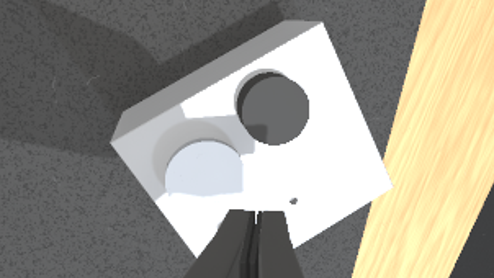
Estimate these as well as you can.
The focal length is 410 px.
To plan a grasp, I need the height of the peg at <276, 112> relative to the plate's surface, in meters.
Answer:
0.016 meters.
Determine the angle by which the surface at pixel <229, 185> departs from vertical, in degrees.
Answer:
90°.
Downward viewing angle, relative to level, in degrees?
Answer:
71°.
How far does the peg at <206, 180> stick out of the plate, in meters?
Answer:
0.006 meters.
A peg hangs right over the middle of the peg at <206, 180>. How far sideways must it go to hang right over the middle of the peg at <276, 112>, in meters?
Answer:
0.048 meters.
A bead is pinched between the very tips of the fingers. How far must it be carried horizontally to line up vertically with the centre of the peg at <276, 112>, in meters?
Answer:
0.044 meters.
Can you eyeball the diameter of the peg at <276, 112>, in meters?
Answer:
0.033 meters.
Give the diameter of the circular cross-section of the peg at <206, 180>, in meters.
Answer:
0.040 meters.
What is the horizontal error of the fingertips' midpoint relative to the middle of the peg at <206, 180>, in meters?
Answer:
0.015 meters.
